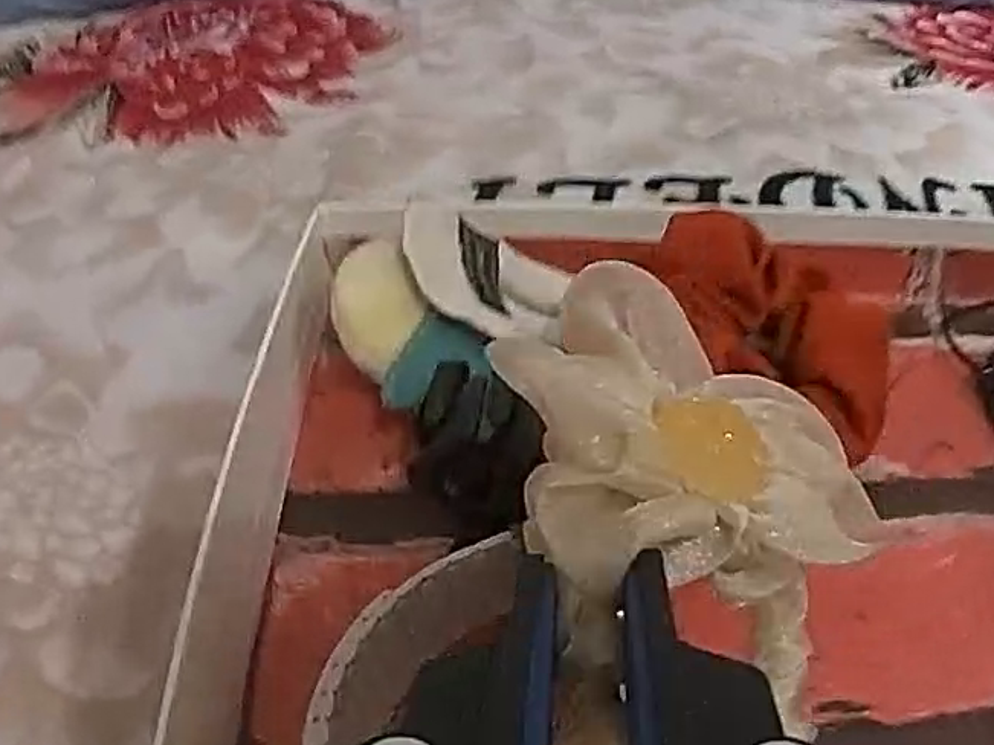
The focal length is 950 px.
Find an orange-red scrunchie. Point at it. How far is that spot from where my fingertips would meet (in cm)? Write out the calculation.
Where the fingertips would meet: at (585, 597), depth: about 13.1 cm
Orange-red scrunchie: at (761, 312), depth: about 24.7 cm
Ahead = object depth - fingertip depth = 24.7 - 13.1 = 11.6 cm
Right of the fingertips: about 4.6 cm
Down from the fingertips: about -4.5 cm
Total distance = sqrt(ahead^2 + right^2 + down^2) = sqrt(11.6^2 + 4.6^2 + (-4.5)^2) = 13.3 cm
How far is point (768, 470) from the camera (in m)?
0.141
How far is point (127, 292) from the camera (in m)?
0.306
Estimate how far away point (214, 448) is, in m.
0.246
